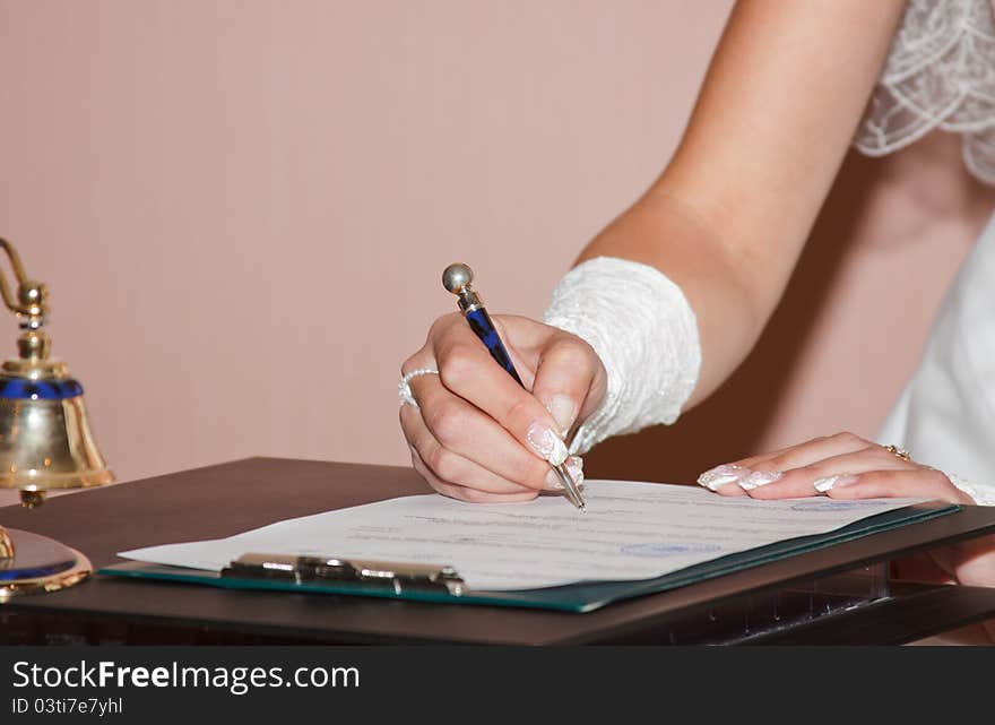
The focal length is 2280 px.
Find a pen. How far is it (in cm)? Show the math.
Position in the image: (494, 347)
Endpoints: (449, 266), (582, 510)
Apparent span = √((582 - 449)² + (510 - 266)²) = 278 px
Real span ≈ 13.4 cm
Distance = focal length × real span / apparent span = 2280 × 13.4 / 278 = 109.9 cm
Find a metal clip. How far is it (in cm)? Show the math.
Position in the image: (346, 571)
Endpoints: (222, 569), (464, 583)
Apparent span = √((464 - 222)² + (583 - 569)²) = 242 px
Real span ≈ 9.0 cm
Distance = focal length × real span / apparent span = 2280 × 9.0 / 242 = 84.8 cm
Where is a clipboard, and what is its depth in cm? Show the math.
Position in the image: (451, 583)
Endpoints: (112, 576), (960, 508)
Apparent span = √((960 - 112)² + (576 - 508)²) = 851 px
Real span ≈ 31.7 cm
Distance = focal length × real span / apparent span = 2280 × 31.7 / 851 = 84.9 cm
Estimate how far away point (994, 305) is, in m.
1.456
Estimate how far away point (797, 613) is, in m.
0.885
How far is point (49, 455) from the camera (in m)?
0.859
